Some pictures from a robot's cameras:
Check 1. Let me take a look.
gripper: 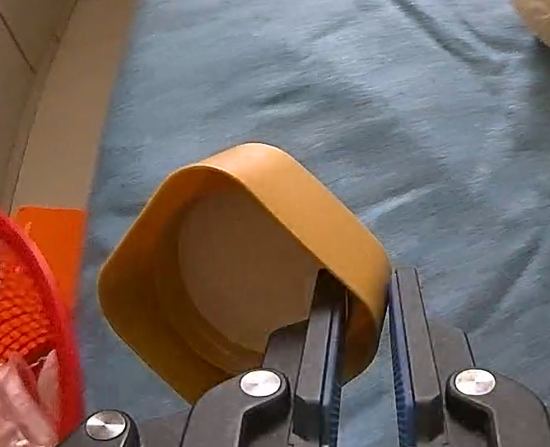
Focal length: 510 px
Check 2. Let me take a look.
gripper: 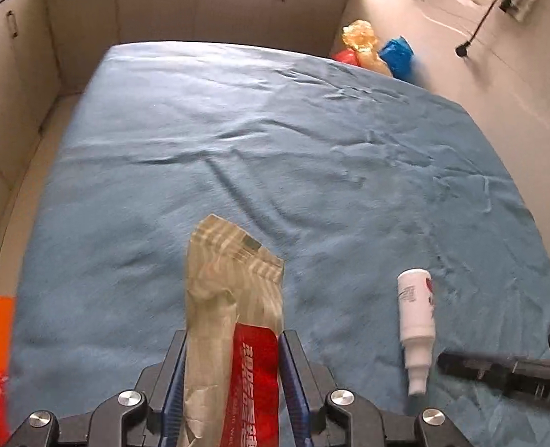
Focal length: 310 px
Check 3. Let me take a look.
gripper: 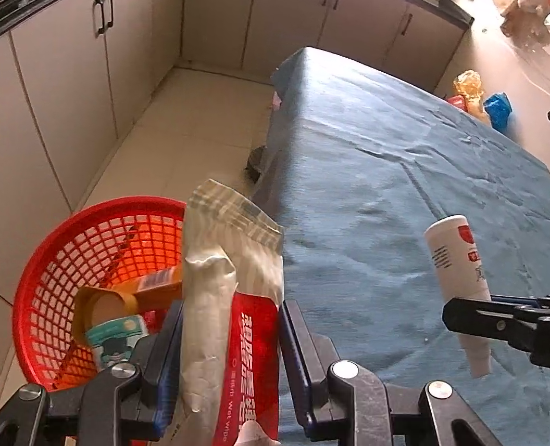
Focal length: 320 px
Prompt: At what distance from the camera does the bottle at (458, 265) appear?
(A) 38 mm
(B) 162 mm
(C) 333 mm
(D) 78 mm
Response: (B)

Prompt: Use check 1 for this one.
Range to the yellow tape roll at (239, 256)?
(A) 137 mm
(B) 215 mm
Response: (A)

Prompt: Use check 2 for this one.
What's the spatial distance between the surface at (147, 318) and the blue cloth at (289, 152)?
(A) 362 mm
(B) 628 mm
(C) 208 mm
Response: (C)

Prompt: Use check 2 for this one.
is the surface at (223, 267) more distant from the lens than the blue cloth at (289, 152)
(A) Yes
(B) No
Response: (B)

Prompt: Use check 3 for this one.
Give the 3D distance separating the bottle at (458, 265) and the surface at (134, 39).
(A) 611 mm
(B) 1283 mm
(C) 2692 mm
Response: (B)

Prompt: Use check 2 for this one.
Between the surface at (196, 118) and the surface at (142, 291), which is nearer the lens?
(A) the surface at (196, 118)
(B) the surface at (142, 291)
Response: (B)

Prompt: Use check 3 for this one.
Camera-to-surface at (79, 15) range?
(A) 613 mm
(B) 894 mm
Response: (A)

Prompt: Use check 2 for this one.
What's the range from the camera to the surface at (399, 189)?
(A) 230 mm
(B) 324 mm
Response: (B)

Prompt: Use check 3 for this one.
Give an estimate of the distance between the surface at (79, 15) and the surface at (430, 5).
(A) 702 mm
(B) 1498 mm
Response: (B)

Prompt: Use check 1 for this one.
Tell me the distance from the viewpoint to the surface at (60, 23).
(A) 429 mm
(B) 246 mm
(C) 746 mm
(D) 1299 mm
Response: (D)

